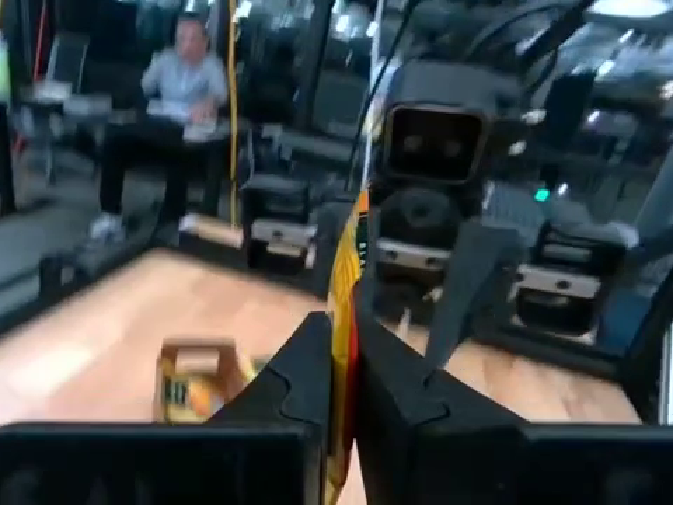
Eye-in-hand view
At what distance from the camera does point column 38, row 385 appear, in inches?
Estimated at 16.2in.
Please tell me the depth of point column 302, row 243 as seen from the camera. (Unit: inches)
I'd say 9.7in.
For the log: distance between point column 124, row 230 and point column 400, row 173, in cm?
Just about 279.1cm.
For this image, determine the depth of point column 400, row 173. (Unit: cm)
23.4cm, roughly.
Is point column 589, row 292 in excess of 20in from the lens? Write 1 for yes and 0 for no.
0
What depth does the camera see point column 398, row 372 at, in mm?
The camera is 75mm from point column 398, row 372.
